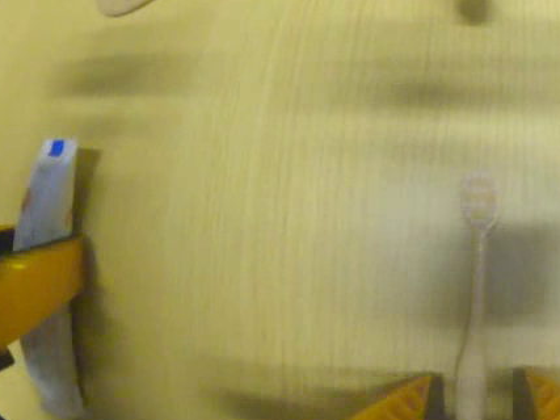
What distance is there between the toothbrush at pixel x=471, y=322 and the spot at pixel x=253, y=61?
~156 mm
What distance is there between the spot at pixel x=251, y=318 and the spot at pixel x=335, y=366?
~40 mm
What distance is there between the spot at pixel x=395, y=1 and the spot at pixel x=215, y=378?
~204 mm
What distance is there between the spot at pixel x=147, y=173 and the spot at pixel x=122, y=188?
~20 mm
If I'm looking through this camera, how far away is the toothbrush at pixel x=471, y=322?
~134 mm
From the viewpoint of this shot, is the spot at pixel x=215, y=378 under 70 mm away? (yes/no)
no
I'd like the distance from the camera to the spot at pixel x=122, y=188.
~210 mm
